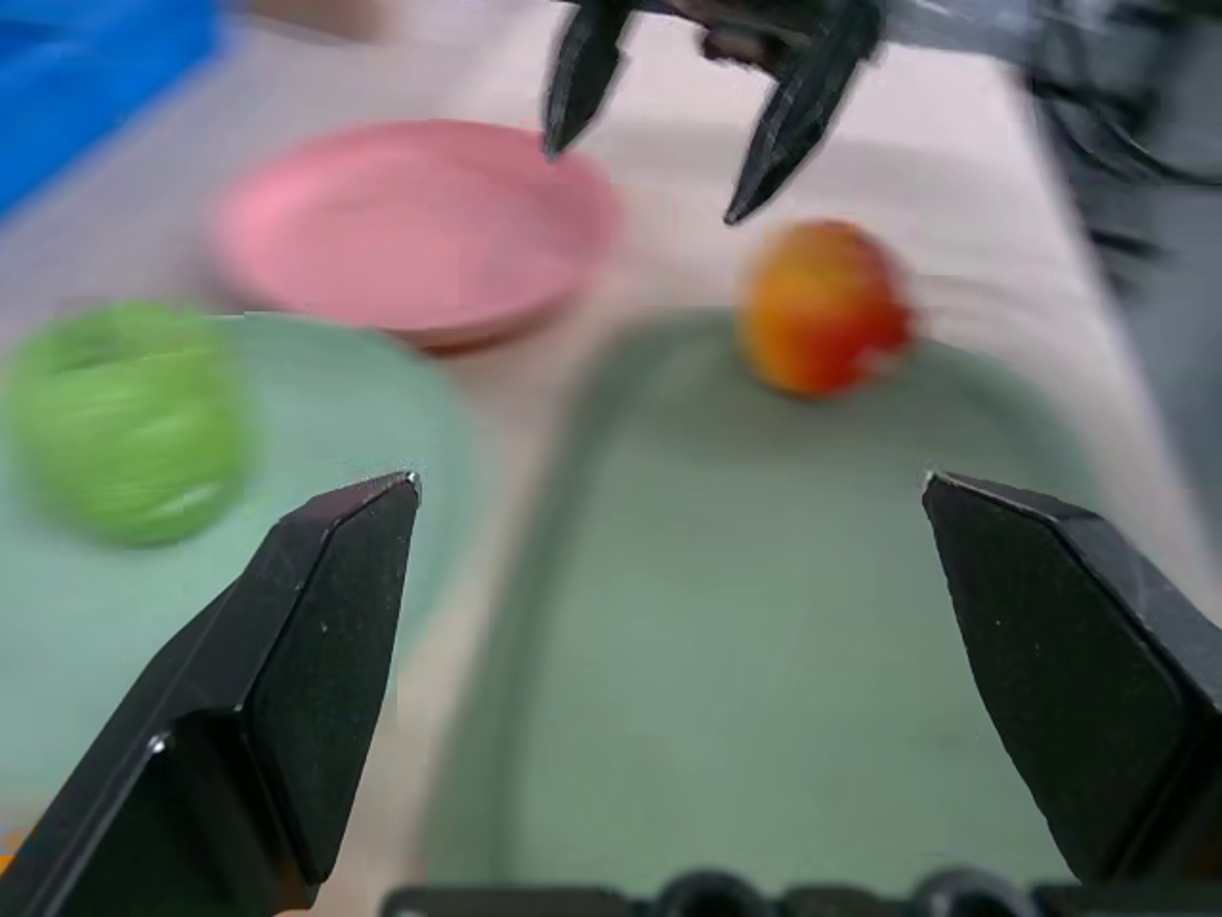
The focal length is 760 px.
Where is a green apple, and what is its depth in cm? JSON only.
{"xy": [125, 405], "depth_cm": 21.8}
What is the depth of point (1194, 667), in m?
0.061
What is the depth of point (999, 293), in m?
0.384
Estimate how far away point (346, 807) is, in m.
0.075
